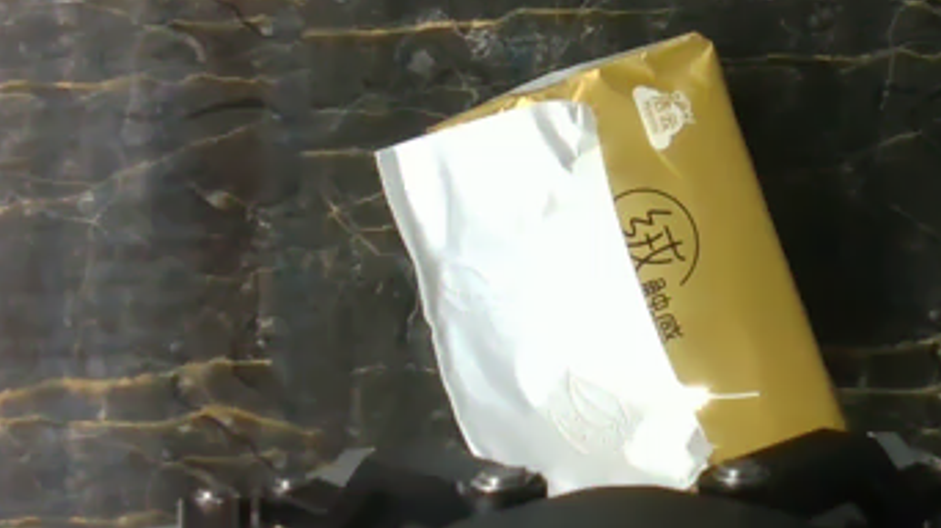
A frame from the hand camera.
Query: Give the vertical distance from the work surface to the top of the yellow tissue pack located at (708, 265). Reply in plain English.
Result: Measured up from the work surface, the highest point of the yellow tissue pack located at (708, 265) is at 61 mm.
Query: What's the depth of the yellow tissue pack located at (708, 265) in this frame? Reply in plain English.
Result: The estimated depth of the yellow tissue pack located at (708, 265) from the camera is 362 mm.
